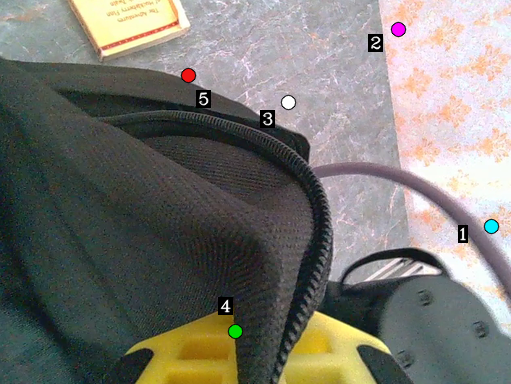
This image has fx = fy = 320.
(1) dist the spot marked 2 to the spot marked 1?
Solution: ~42.7 cm
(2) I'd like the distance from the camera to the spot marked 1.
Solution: ~60.0 cm
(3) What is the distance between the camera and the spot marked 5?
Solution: ~38.8 cm
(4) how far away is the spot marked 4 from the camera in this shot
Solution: ~7.0 cm
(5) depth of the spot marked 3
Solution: ~48.5 cm
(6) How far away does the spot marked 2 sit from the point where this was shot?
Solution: ~64.8 cm
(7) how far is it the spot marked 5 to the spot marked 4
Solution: ~37.1 cm
